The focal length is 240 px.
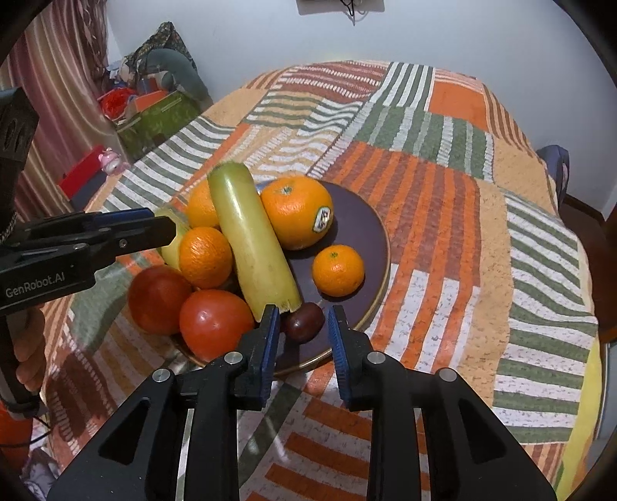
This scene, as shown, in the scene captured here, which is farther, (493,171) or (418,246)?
(493,171)

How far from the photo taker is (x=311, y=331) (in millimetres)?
136

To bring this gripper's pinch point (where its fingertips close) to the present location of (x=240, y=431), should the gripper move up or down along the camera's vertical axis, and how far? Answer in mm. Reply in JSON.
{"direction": "down", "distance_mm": 71}

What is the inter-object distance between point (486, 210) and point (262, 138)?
1.044ft

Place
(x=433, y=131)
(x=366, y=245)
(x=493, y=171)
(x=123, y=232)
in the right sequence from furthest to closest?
(x=433, y=131), (x=493, y=171), (x=366, y=245), (x=123, y=232)

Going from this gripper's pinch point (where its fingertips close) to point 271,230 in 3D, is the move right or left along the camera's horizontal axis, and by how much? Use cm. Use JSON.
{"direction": "left", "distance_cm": 2.0}

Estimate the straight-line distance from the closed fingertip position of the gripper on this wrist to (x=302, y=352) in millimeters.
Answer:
20

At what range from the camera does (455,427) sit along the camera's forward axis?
0.140ft

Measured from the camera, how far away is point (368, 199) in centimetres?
21.6

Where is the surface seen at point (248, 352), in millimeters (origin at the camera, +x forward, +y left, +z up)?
(81, 20, -36)

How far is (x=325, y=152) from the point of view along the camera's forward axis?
0.909 ft

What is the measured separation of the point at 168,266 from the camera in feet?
0.482

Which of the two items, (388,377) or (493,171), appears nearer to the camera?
(388,377)

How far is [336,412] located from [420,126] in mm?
359

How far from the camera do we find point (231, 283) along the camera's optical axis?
0.473 feet

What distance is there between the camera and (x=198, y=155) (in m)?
0.343

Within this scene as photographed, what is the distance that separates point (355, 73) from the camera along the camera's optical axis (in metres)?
0.384

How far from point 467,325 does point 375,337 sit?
0.068 metres

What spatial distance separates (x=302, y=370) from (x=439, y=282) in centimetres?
11.0

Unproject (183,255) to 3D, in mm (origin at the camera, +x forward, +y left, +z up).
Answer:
(129, 70, 0)

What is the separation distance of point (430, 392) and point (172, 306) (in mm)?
142

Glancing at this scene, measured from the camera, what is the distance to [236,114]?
0.382 metres

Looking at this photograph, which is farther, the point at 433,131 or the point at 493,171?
the point at 433,131

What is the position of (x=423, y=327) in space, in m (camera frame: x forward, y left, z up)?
(0.137, -0.080, -0.047)

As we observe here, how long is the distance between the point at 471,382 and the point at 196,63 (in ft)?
5.899

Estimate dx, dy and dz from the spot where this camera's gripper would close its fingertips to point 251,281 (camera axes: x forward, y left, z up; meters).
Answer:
(0.009, 0.031, 0.021)

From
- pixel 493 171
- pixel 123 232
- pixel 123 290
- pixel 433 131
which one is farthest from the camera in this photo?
pixel 433 131
